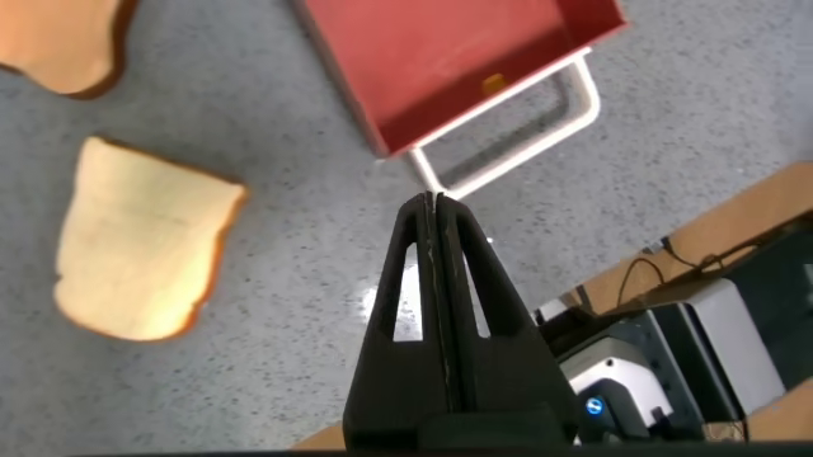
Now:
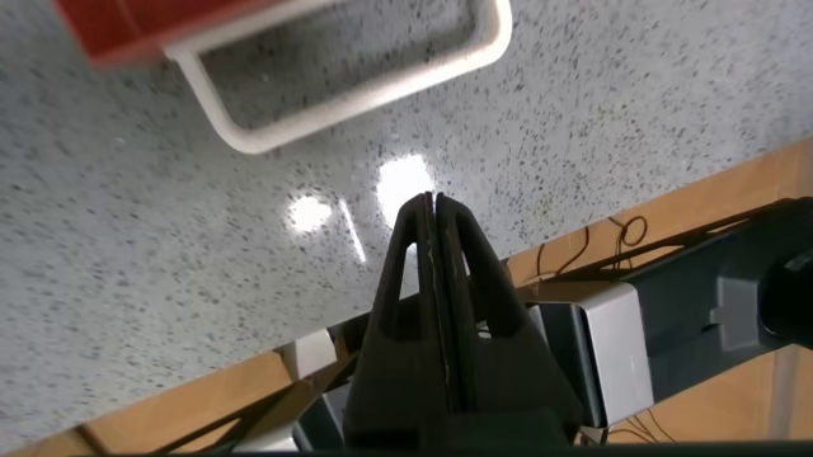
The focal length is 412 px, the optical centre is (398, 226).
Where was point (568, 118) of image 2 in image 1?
[642, 153]
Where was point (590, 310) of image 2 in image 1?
[697, 305]
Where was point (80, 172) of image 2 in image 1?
[338, 232]
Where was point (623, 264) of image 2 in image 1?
[715, 265]
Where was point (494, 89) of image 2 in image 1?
[588, 142]
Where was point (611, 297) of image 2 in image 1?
[713, 292]
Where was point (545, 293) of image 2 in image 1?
[654, 299]
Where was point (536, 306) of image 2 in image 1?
[649, 310]
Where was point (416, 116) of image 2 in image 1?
[539, 167]
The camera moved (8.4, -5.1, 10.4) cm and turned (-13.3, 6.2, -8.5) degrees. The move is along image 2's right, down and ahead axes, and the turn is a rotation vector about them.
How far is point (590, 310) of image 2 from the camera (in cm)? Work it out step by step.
In image 1: (697, 305)
Lens distortion: small
Corrected for the turn = (697, 305) rotated by (13.3, -6.2, 8.5) degrees = (620, 243)
Shift in y = 243 - 310 = -67 px
Pixels from centre = 243 - 226 = 17 px
Depth = (focal length * move down - pixels from centre * move ahead) / shift = (412 * (-5.1) - 17 * 10.4) / (-67) = (-2101.2 - 176.8) / (-67) = -2278 / (-67) = 34.0 cm
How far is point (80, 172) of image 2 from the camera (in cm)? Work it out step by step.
In image 1: (338, 232)
Lens distortion: small
Corrected for the turn = (338, 232) rotated by (13.3, -6.2, 8.5) degrees = (296, 121)
Shift in x = 296 - 80 = 216 px
Pixels from centre = 296 - 398 = -102 px
Depth = (focal length * move right - pixels from centre * move ahead) / shift = (412 * 8.4 - (-102) * 10.4) / 216 = (3460.8 - (-1060.8)) / 216 = 4521.6 / 216 = 20.9 cm
